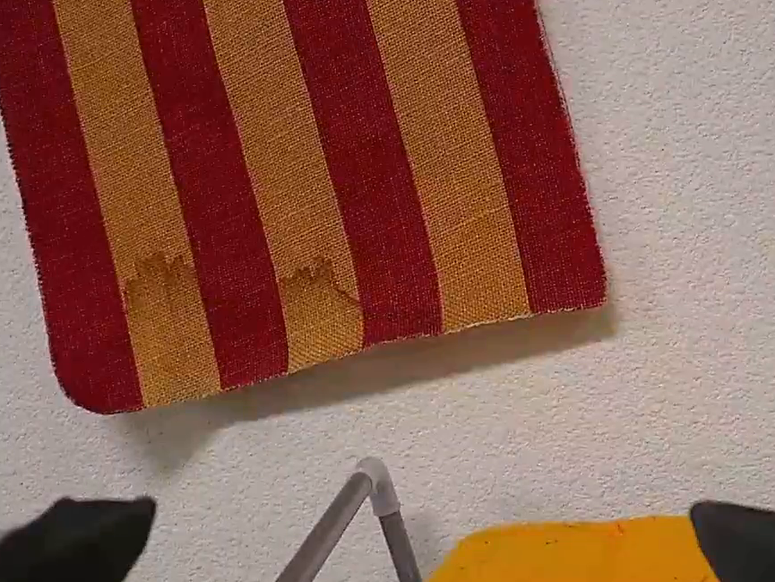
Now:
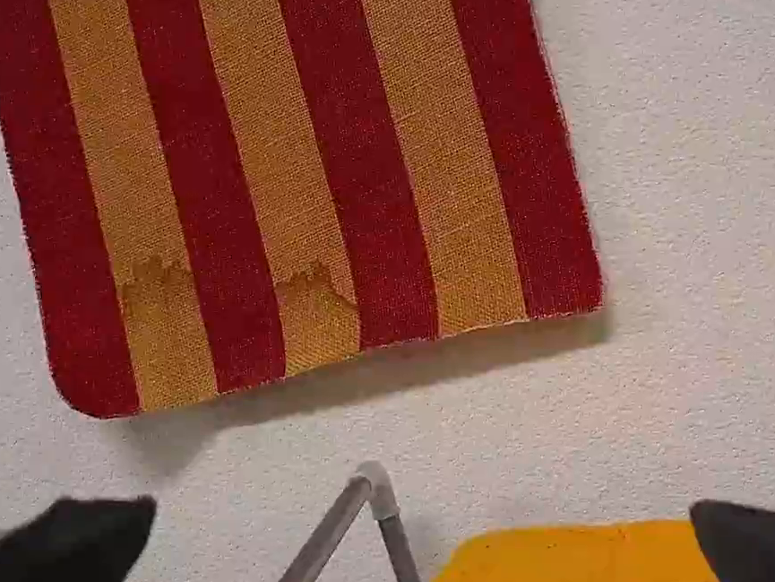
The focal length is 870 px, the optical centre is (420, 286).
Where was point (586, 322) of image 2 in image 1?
[589, 318]
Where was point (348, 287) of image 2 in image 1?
[351, 282]
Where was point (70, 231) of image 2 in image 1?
[72, 227]
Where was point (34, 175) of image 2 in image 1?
[37, 170]
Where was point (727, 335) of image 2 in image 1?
[731, 331]
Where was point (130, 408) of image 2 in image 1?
[132, 404]
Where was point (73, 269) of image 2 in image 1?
[75, 264]
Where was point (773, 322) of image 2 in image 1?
out of view
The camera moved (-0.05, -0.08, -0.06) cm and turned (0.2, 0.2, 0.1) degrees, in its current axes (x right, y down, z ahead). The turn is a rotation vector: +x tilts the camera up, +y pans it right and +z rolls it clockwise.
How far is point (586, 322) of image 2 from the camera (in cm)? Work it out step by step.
In image 1: (589, 318)
Lens distortion: small
With the camera's turn undone = (589, 318) rotated by (-0.2, -0.2, -0.1) degrees = (586, 321)
Shift in y = 321 - 322 = -1 px, too small to triangulate
Depth by eye ~ 49.7 cm
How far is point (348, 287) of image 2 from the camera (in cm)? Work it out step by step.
In image 1: (351, 282)
Lens distortion: small
With the camera's turn undone = (351, 282) rotated by (-0.2, -0.2, -0.1) degrees = (348, 285)
Shift in y = 285 - 287 = -2 px, too small to triangulate
Depth by eye ~ 51.6 cm
